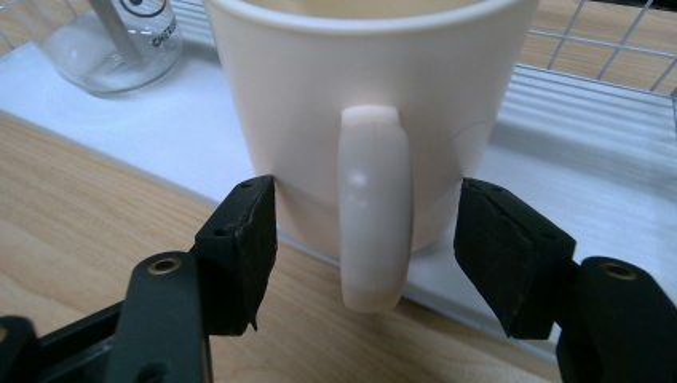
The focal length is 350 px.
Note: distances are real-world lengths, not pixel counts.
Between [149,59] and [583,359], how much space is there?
0.717 ft

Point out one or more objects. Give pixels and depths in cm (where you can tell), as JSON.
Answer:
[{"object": "cream mug", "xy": [376, 102], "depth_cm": 6.8}, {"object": "clear glass jar", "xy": [112, 43]}]

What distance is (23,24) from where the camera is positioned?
16.5 centimetres

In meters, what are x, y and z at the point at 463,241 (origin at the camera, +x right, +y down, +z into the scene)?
(0.034, 0.014, 0.094)

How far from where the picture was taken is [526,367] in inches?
4.71

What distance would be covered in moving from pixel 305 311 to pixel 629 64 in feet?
0.812

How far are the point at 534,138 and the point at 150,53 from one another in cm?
20.1

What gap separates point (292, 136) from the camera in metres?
0.080

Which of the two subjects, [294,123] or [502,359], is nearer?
[294,123]

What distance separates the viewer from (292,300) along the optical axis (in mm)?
139

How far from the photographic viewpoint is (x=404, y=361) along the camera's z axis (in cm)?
12.4

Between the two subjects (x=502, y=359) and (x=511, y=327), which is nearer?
(x=511, y=327)

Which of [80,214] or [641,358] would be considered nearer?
[641,358]

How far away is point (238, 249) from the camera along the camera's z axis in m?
0.071

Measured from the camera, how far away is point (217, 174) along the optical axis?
16.0cm

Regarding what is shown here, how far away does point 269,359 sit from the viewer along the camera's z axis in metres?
0.127

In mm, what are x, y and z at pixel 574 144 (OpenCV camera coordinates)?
(110, -22, 160)

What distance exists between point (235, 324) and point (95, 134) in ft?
0.521
